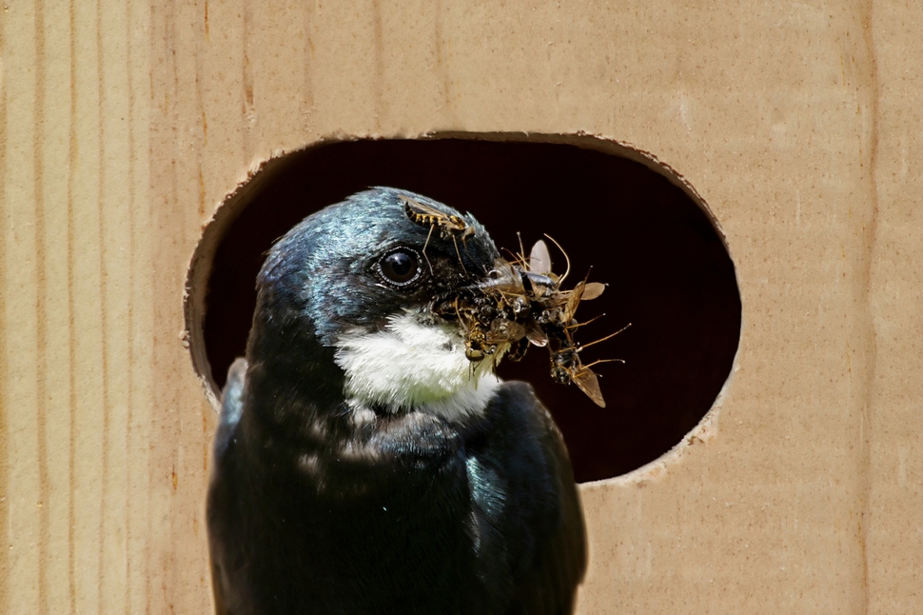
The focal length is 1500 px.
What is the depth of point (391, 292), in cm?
16.3
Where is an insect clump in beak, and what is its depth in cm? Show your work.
Location: (528, 317)
Edge pixels: (467, 287), (623, 361)
Size in pixels = sqrt((623 - 467)**2 + (361 - 287)**2) = 173 px
Actual size ~ 1.9 cm
Depth = focal length * actual size / size in pixels = 1500 * 1.9 / 173 = 16.5 cm
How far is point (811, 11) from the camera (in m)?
0.181
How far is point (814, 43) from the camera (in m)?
0.181
